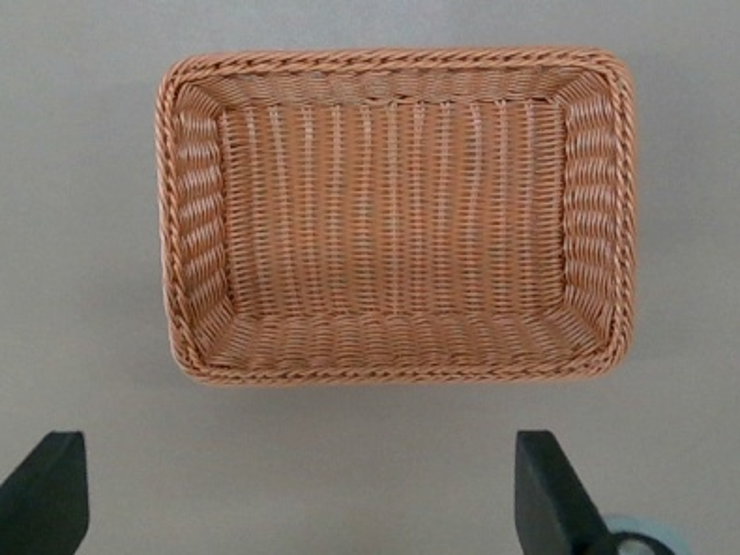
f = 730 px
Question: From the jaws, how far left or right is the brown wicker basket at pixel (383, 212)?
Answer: 0.037 meters to the right, approximately.

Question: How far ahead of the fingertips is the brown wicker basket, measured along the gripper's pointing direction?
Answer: Estimated 0.422 meters.

